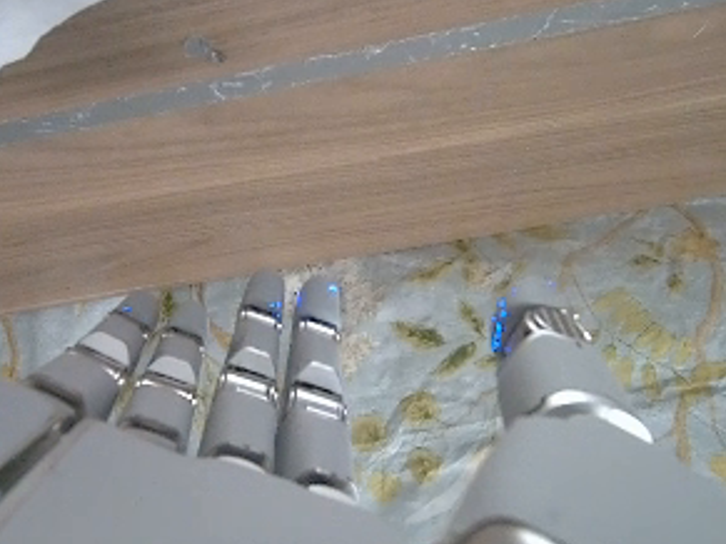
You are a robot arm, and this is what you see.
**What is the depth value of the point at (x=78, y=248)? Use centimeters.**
Approximately 43.2 cm.

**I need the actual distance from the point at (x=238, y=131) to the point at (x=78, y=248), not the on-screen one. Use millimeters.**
Approximately 189 mm.

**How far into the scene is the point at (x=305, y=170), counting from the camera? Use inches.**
15.9 in, roughly.

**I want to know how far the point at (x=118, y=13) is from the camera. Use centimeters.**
Roughly 25.2 cm from the viewpoint.

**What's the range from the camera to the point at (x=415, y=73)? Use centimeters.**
Maybe 33.8 cm.

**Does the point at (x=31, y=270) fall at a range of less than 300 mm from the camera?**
no

